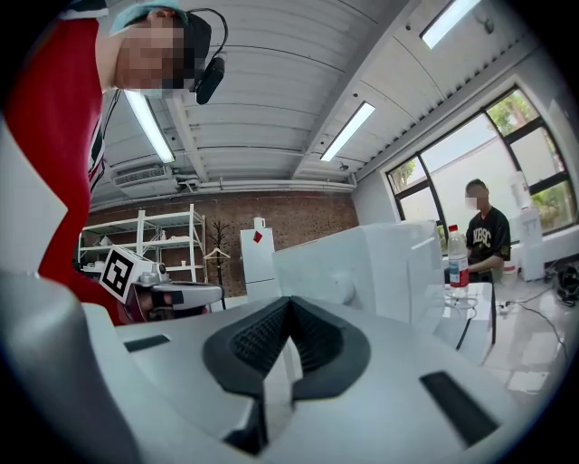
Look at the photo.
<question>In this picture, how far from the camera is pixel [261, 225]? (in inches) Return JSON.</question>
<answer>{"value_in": 90.6}</answer>
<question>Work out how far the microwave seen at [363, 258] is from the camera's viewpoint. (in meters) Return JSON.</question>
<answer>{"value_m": 0.128}</answer>
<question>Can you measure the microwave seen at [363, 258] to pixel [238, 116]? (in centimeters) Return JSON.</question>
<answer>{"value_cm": 220.9}</answer>
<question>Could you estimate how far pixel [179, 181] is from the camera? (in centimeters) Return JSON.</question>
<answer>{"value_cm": 207.0}</answer>
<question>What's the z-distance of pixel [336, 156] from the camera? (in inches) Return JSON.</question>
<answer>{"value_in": 102.5}</answer>
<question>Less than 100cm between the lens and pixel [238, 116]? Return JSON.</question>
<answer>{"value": false}</answer>
